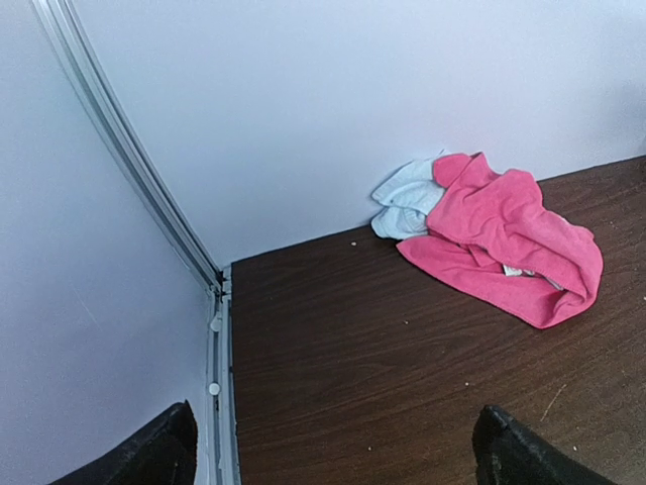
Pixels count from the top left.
I'd like to know which is nearer the camera: the spot at (143, 186) or the spot at (350, 261).
Answer: The spot at (143, 186).
What depth would a depth sensor at the camera report for the spot at (458, 240) in millimetres?
Answer: 429 mm.
Is the spot at (522, 138) nearer than 1000 mm to the camera or not? (Y/N)
Answer: Y.
Is the spot at (311, 354) out past 170 mm from the camera? (Y/N)
Answer: Y.
How far back from the lens is the spot at (601, 100) in millimetres?
Answer: 427 mm.
Estimate how far from the lens the spot at (322, 58) is. (in millimetres)
Answer: 352 mm.
